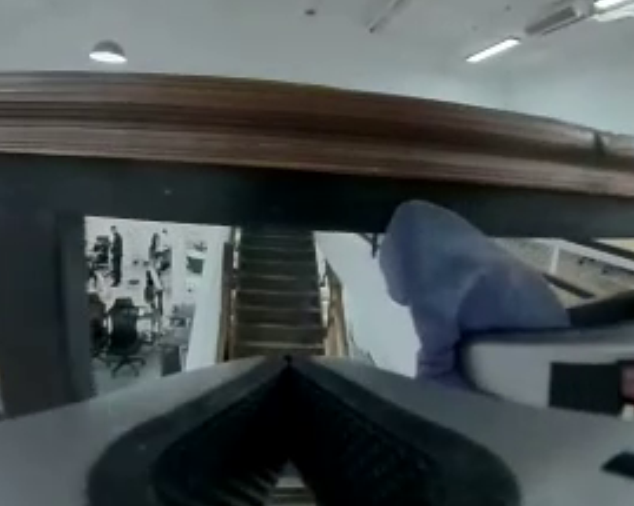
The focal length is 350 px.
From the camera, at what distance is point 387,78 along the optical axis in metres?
6.013

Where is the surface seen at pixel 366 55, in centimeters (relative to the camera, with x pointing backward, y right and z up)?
(-580.0, 95.7, 354.3)

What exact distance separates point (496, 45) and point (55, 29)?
7.365m

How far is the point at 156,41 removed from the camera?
5045mm

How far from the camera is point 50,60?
473.3cm

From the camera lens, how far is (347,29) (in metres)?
5.575

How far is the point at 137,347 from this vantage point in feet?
19.285

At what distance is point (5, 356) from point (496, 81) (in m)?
7.984

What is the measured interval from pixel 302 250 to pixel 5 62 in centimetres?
649.7

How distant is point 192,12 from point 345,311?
213.00 inches

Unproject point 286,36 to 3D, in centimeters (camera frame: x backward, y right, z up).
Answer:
(-545.0, -49.4, 375.7)

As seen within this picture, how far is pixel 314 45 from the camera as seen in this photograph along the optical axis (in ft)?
18.371

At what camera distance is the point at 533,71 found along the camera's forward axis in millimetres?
5410

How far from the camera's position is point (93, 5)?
4.416 m

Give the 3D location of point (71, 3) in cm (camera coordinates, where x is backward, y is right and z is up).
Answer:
(-416.8, -406.9, 399.4)

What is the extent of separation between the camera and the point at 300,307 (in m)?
5.111
